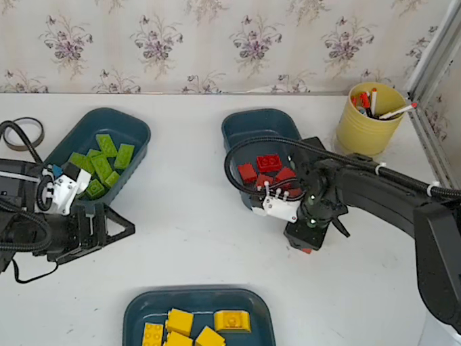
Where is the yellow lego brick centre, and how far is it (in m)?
(179, 319), 0.851 m
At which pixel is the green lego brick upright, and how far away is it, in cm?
(122, 158), 109.5 cm
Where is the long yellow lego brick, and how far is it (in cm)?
(152, 335), 84.7 cm
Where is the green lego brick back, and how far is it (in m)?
(105, 141), 1.122 m
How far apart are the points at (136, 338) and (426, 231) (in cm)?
51.8
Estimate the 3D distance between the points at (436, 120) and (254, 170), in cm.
52.1
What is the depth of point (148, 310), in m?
0.850
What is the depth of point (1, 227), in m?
0.589
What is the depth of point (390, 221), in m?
0.625
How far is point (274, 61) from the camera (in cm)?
122.4
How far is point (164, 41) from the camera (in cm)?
117.6
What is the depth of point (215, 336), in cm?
82.8
